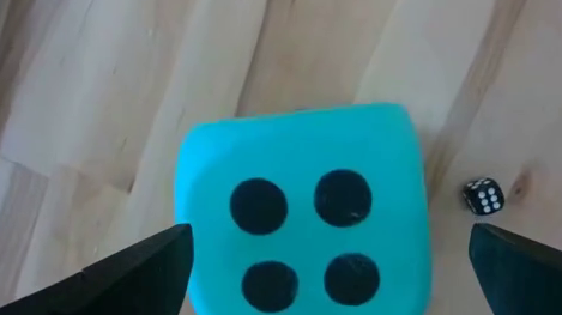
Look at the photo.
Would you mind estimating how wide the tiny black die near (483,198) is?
Approx. 16 millimetres
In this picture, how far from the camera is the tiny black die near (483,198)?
Approx. 177 millimetres
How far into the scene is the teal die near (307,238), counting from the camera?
Approx. 117 millimetres
